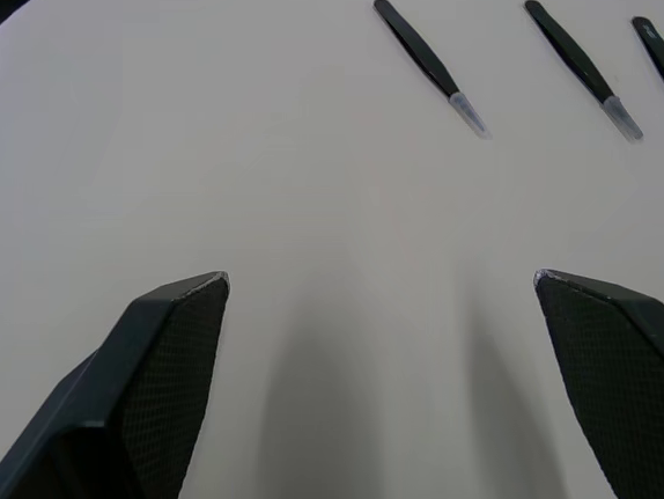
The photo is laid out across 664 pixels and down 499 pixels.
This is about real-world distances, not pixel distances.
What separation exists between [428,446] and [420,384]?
0.048ft

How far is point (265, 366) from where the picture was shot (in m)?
0.118

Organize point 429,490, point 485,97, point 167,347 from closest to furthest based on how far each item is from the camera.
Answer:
point 167,347 → point 429,490 → point 485,97

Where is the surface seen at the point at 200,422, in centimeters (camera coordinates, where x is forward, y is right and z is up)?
(8.5, -2.4, -3.2)

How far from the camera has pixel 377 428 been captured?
110mm

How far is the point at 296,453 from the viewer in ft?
0.349

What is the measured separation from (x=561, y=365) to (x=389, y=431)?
0.043m

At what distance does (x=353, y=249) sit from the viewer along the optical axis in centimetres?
13.9

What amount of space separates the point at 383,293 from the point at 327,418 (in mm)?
38

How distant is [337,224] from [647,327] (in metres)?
0.093

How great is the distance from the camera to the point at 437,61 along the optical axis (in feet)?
0.659

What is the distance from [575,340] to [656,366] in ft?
0.075

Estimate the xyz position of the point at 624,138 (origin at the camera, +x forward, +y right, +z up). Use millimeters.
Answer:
(175, 116, 44)

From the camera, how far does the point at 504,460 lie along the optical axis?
10.6 centimetres

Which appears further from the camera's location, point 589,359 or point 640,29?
point 640,29

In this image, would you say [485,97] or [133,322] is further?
[485,97]

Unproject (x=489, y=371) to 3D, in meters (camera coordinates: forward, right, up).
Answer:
(0.118, 0.041, -0.031)

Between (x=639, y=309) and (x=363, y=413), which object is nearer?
(x=639, y=309)

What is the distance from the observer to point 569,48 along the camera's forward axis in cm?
20.8

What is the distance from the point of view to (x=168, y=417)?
0.069 m

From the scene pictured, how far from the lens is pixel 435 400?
0.114 metres

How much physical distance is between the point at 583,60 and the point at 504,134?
68 mm

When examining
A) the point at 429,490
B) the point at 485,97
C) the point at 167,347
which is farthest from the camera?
the point at 485,97
